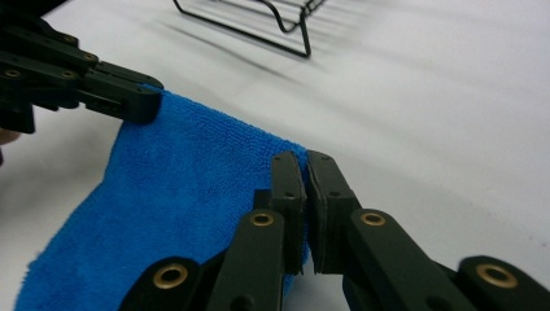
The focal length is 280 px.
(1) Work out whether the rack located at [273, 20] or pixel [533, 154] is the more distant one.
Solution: The rack located at [273, 20].
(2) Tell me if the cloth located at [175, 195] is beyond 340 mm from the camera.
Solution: No.
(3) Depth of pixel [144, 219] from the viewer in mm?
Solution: Approximately 171 mm.
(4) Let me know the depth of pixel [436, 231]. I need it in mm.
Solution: Approximately 140 mm.
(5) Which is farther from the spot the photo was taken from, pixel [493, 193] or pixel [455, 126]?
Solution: Pixel [455, 126].
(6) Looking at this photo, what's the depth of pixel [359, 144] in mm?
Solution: Approximately 178 mm.
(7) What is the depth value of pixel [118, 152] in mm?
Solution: Approximately 191 mm.
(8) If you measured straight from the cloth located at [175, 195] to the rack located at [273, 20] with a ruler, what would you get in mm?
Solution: Approximately 202 mm.
